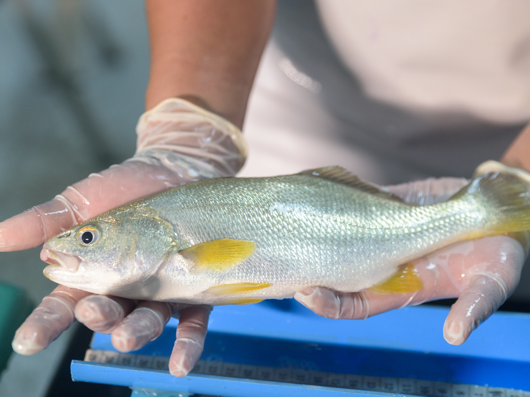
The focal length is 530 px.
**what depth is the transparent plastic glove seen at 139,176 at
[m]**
0.306

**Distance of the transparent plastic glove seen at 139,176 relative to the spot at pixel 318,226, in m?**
0.107

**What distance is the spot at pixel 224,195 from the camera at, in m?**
0.278

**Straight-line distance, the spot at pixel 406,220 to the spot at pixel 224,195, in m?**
0.101

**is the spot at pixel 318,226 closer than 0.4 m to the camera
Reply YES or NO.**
YES

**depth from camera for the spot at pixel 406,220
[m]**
0.292

